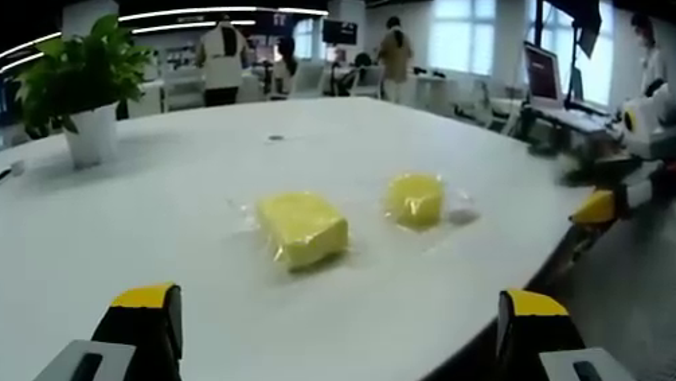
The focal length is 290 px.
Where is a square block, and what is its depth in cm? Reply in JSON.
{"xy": [301, 226], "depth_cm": 26.8}
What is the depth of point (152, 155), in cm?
53.8
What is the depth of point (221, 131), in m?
0.74
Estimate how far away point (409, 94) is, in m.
4.17
